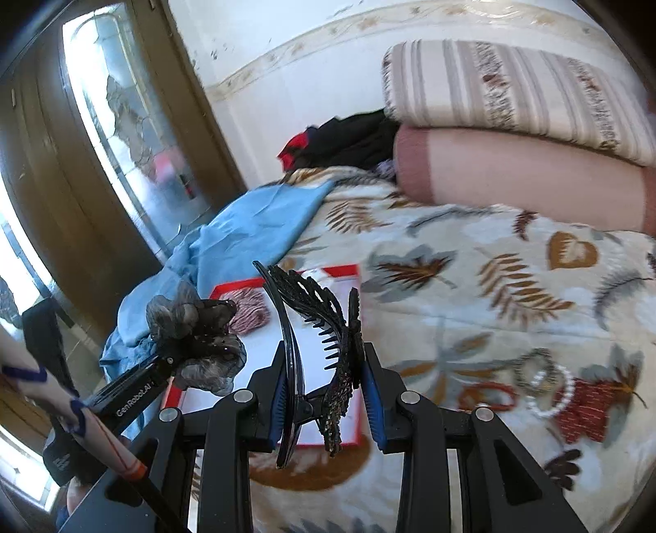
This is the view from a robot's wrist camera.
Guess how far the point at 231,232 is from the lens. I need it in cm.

about 62.8 cm

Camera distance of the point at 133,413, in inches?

about 4.1 in

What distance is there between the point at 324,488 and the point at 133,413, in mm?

about 186 mm

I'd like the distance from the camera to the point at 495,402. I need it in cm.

about 20.1 cm

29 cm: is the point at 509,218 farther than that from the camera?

yes

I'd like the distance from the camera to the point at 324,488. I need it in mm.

about 186 mm

